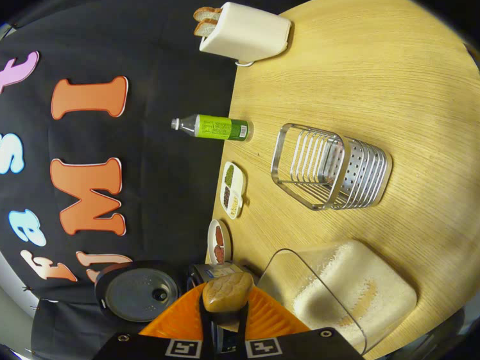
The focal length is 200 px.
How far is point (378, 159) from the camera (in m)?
0.154
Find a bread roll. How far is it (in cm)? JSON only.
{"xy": [226, 292], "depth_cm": 10.6}
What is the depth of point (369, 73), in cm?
16.0
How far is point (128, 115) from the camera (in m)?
0.597
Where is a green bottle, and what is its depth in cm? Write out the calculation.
Pixel: (213, 128)
Edge pixels: (171, 122), (249, 131)
Size in the image = sqrt((249 - 171)**2 + (131 - 122)**2) = 79 px
Actual size ~ 18.7 cm
Distance from the camera = focal length * actual size / size in the image = 200 * 18.7 / 79 = 47.3 cm
